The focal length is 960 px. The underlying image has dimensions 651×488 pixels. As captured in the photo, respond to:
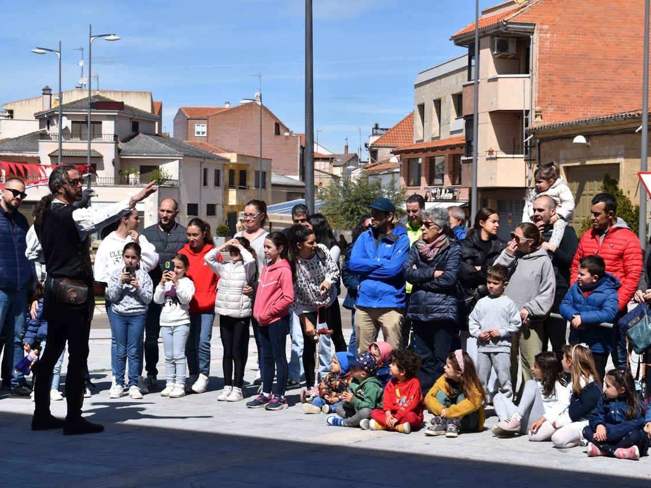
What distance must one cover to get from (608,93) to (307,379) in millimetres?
34062

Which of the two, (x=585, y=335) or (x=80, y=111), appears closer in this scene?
(x=585, y=335)

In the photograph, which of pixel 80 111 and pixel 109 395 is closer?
pixel 109 395

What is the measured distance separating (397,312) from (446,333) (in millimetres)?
637

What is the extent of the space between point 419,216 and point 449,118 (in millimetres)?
41165

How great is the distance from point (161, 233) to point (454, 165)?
39.5 m

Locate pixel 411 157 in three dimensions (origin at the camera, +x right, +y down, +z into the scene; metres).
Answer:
(4.97, -4.97, 55.13)

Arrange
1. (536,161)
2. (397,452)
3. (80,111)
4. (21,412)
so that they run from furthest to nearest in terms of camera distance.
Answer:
(80,111) → (536,161) → (21,412) → (397,452)

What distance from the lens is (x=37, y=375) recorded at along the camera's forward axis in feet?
27.1

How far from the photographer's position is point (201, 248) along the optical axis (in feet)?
35.3

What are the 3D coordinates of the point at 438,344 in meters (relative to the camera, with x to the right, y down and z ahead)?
(1.11, 0.98, 9.37)

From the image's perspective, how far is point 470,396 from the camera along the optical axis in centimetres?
823

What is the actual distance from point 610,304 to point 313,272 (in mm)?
3091

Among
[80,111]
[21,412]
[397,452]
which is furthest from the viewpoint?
[80,111]

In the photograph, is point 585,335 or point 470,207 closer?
point 585,335

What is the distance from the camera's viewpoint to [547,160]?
3859 centimetres

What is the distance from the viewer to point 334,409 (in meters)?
9.13

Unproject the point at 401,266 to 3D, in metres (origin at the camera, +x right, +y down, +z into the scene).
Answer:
(0.77, 0.23, 9.69)

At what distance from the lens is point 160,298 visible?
10.3 metres

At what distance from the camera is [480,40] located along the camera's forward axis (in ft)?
139

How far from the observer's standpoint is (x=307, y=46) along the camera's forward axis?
14225 mm

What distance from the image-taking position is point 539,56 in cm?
4028

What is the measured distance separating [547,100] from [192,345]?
106 ft
